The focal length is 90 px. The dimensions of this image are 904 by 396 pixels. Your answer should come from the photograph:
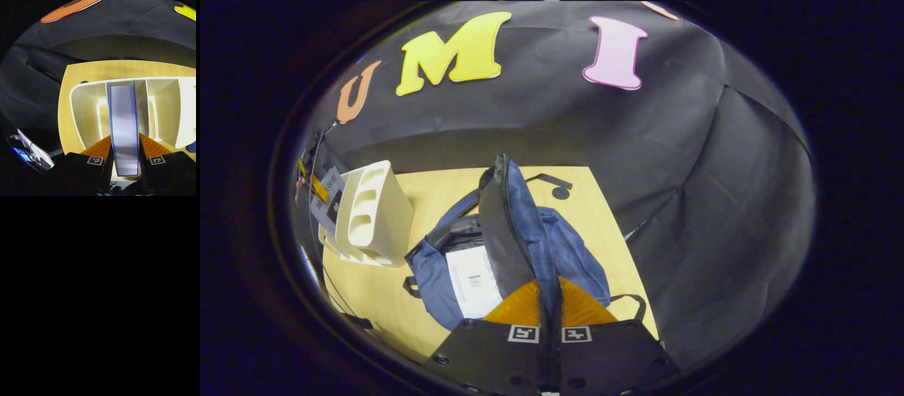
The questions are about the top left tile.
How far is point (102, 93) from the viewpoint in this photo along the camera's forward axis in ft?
0.78

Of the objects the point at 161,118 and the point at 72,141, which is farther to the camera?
the point at 72,141

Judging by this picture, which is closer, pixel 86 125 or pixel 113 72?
pixel 86 125

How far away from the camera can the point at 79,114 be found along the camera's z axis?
20.7 cm

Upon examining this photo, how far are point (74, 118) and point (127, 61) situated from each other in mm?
334

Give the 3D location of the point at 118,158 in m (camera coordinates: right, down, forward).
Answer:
(0.020, 0.104, 0.098)

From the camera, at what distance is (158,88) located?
0.604ft

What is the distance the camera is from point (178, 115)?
129 mm

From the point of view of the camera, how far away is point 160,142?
23.3 centimetres

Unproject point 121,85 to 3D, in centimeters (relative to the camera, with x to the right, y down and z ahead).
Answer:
(4.6, -2.9, 16.8)

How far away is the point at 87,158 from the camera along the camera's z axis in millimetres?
69

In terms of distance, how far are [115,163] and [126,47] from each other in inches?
15.24

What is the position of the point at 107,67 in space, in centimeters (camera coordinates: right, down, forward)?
(3.3, -15.3, 36.2)

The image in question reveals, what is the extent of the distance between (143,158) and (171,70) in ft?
1.36

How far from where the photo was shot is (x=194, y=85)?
102 mm

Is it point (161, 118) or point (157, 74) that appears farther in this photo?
point (157, 74)

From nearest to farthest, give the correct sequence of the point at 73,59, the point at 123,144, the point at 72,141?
the point at 123,144 → the point at 72,141 → the point at 73,59

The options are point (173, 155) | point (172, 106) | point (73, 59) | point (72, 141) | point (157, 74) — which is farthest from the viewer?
point (73, 59)

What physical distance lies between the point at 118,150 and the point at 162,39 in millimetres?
366

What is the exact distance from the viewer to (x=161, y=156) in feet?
0.16

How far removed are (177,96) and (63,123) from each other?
1.439ft

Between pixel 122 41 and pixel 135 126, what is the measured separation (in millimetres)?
309

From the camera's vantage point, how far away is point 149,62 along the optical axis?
30.9 centimetres
